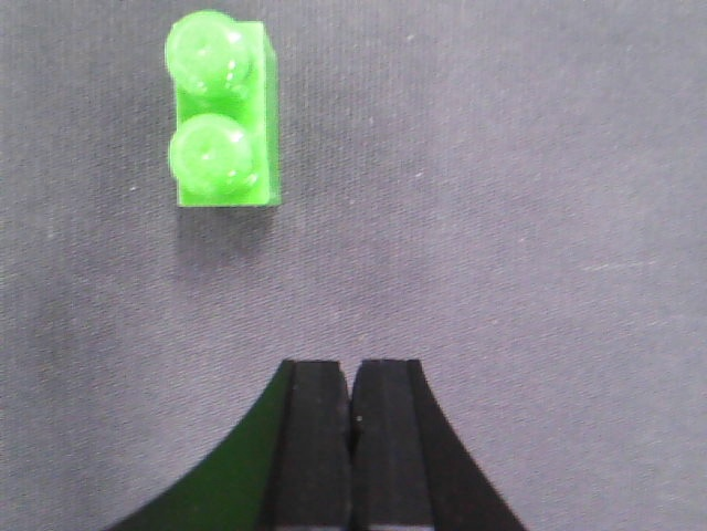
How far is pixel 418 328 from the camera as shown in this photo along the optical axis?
0.23 m

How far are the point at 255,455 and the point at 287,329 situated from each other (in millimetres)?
153

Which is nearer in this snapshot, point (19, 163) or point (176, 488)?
point (176, 488)

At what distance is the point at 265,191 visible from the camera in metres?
0.19

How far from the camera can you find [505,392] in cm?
23.2

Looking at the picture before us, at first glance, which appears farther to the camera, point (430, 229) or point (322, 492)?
point (430, 229)

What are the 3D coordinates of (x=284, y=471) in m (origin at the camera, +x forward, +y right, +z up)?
(0.076, -0.008, -0.032)

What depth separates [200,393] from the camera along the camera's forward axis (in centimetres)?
23.0

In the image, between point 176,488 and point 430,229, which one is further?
point 430,229

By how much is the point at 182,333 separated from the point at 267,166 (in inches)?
3.29

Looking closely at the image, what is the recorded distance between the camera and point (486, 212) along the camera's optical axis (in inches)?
8.92

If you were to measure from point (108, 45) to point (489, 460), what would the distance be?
0.23m

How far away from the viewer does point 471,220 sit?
22.7cm

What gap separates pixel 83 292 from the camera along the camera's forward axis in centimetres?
22.6

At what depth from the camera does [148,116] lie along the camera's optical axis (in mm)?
221

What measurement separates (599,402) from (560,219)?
0.08 meters

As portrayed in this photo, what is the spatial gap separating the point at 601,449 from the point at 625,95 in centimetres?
14.7

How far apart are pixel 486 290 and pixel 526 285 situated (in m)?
0.02

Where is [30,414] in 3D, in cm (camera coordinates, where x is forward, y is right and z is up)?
(22.9, -12.8, -7.1)

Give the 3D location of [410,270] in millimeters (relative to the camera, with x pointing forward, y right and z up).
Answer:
(228, 29, -12)

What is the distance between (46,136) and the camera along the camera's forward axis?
8.67 inches
